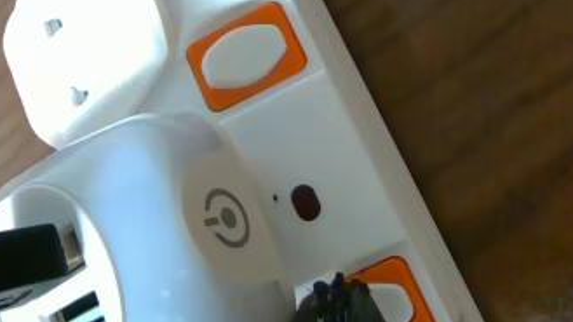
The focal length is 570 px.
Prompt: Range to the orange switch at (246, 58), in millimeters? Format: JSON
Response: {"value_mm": 111}

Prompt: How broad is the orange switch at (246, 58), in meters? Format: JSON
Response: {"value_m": 0.021}

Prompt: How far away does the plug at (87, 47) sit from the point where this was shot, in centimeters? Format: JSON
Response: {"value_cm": 12.3}

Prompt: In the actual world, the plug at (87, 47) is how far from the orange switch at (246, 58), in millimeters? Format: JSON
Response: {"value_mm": 38}

